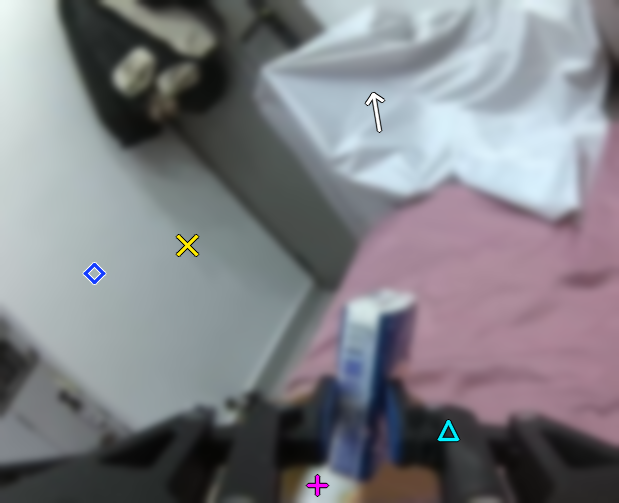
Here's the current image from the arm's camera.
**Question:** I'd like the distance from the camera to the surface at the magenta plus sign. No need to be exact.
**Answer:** ~325 millimetres.

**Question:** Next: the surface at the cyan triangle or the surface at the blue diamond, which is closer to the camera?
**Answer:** The surface at the cyan triangle.

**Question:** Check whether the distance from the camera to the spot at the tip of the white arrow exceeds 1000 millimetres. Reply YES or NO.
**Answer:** NO.

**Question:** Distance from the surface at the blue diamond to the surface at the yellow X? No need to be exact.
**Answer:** ~371 millimetres.

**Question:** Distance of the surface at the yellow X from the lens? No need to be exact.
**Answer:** ~1526 millimetres.

